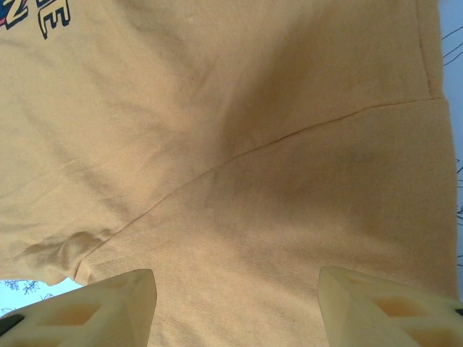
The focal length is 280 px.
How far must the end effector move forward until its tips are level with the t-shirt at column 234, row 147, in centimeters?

Something like 6 cm.

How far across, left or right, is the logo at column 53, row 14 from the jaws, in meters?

I'd say 0.11 m left.

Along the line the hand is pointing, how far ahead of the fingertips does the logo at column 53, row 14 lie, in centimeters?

12 cm from the fingertips.

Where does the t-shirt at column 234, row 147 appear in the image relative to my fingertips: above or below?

In the image, the t-shirt at column 234, row 147 is above the fingertips.

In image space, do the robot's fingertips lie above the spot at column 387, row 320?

Yes.

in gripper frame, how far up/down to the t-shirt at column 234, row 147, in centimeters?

Move the gripper 3 cm up.

